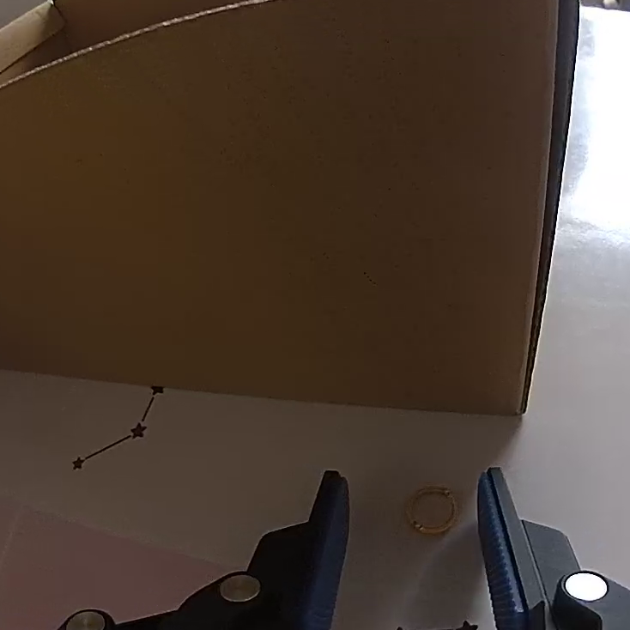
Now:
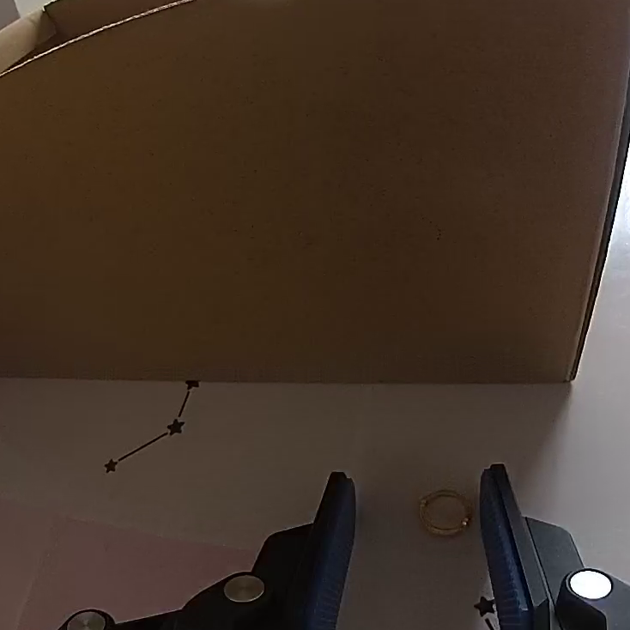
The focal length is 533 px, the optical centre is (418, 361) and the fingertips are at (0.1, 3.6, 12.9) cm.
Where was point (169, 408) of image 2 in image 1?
[134, 412]
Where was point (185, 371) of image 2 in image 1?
[157, 376]
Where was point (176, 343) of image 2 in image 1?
[156, 348]
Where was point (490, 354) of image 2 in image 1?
[435, 379]
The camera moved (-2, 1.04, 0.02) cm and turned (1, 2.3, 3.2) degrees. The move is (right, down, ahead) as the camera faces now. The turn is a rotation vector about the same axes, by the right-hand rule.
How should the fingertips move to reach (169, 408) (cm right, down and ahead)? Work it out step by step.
Same point in image 1: (134, 412)
Lens distortion: too large to triangulate
Estimated depth: about 16.3 cm
Right of the camera: about -8.3 cm
Down from the camera: about 1.6 cm
Offset = (right, down, depth) - fingertips = (-8.3, 1.6, 16.3) - (0.1, 3.6, 12.9) = (-8.4, -2.0, 3.4) cm
Would the fingertips close on that exact spot? no
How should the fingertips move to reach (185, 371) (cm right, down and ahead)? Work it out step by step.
Same point in image 1: (157, 376)
Lens distortion: too large to triangulate
Estimated depth: about 16.4 cm
Right of the camera: about -7.7 cm
Down from the camera: about 0.3 cm
Offset = (right, down, depth) - fingertips = (-7.7, 0.3, 16.4) - (0.1, 3.6, 12.9) = (-7.8, -3.3, 3.5) cm
Would the fingertips close on that exact spot? no
